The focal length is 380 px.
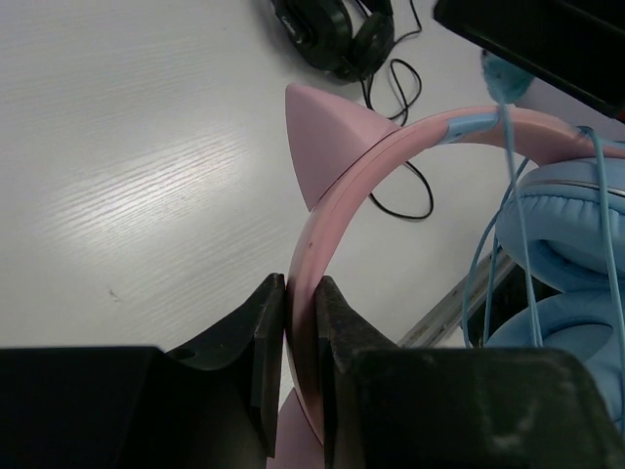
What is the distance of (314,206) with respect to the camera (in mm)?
143

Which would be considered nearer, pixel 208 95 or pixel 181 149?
pixel 181 149

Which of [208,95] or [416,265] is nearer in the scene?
[208,95]

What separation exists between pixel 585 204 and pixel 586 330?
6.7 cm

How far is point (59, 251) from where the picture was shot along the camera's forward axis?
283 millimetres

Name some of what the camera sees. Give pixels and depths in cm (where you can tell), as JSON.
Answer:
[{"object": "pink cat-ear headband", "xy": [337, 186], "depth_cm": 13.5}, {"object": "thin light-blue cable", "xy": [510, 156]}]

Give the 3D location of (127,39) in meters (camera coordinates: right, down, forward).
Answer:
(-0.173, -0.185, 0.348)

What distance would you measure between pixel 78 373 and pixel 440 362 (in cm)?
3.1

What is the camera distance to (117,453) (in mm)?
32

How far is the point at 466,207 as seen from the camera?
20.46 inches

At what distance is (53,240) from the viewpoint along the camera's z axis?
283 millimetres

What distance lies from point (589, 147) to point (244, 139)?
298 mm

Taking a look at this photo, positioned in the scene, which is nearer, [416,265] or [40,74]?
[40,74]

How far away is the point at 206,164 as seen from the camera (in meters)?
0.356

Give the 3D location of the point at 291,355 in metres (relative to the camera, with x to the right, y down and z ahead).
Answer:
(-0.008, 0.039, 0.128)

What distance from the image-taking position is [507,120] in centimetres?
14.1

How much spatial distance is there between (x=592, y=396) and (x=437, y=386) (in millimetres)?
13

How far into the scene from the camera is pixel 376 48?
16.29 inches
